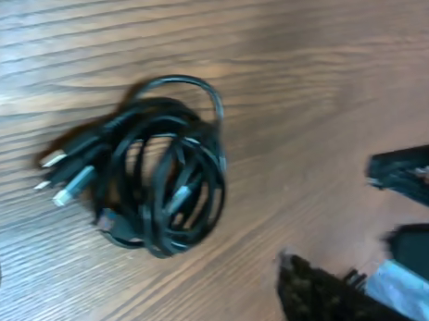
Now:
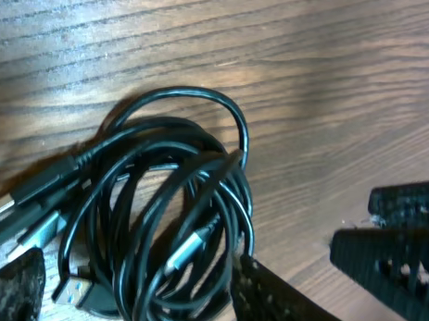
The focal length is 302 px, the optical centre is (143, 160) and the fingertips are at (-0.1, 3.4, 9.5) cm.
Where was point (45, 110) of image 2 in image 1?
[80, 89]
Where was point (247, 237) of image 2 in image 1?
[223, 189]
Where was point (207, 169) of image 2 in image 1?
[193, 136]
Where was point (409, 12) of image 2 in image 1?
[328, 29]
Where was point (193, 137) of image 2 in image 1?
[183, 113]
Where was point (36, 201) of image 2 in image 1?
[78, 155]
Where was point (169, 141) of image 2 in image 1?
[167, 116]
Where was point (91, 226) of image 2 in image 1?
[116, 174]
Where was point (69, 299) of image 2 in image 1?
[104, 225]
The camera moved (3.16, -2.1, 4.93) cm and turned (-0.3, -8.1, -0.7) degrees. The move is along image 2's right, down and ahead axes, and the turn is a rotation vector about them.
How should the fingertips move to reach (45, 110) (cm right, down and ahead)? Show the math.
Match in image 1: (80, 89)
Lens distortion: small
Corrected for the turn = (80, 89) rotated by (0.3, 8.1, 0.7) degrees = (124, 88)
Parallax in x = 124 - 45 = 79 px
Pixels from centre = 124 - 143 = -19 px
Depth = (focal length · move right - pixels from centre · move ahead) / parallax = (302 · 3.16 - (-19) · 4.93) / 79 = (954.32 - (-93.67)) / 79 = 1047.99 / 79 = 13.3 cm
Right of the camera = (x - centre x) · depth / focal length = (45 - 143) · 13.3 / 302 = -4.3 cm
Down from the camera = (y - centre y) · depth / focal length = (110 - 160) · 13.3 / 302 = -2.2 cm
From the fingertips = (right, down, depth) - fingertips = (-4.3, -2.2, 13.3) - (-0.1, 3.4, 9.5) = (-4.2, -5.6, 3.8) cm
Would closing now pinch that exact spot? no
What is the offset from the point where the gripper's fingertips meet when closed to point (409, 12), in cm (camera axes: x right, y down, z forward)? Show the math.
Match in image 1: (328, 29)
Lens distortion: small, but the point shifts too little to triangulate reliably
Depth by eye ≈ 21.5 cm
Right of the camera ≈ 19.1 cm
Down from the camera ≈ -10.7 cm
From the fingertips = (right, down, depth) - fingertips = (19.1, -10.7, 21.5) - (-0.1, 3.4, 9.5) = (19.2, -14.1, 12.0) cm
Would closing now pinch that exact spot? no
